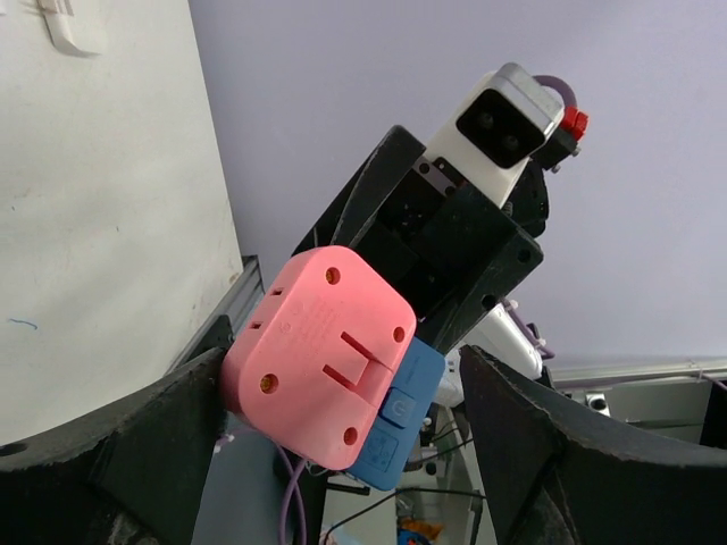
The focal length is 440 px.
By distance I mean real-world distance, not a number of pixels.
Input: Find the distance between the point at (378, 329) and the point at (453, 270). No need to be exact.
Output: Going straight from the point at (378, 329) to the point at (453, 270) covers 12 centimetres.
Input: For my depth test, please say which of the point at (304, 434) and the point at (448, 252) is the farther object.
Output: Of the point at (304, 434) and the point at (448, 252), the one farther from the camera is the point at (448, 252).
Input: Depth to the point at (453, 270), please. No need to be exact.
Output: The camera is separated from the point at (453, 270) by 26 centimetres.
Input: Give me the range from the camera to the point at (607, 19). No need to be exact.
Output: Relative to the camera, the point at (607, 19) sits at a depth of 65 centimetres.
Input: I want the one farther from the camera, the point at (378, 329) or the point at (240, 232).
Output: Of the pair the point at (378, 329) and the point at (240, 232), the one farther out is the point at (240, 232).
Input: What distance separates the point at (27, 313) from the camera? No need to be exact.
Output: The depth of the point at (27, 313) is 30 centimetres.
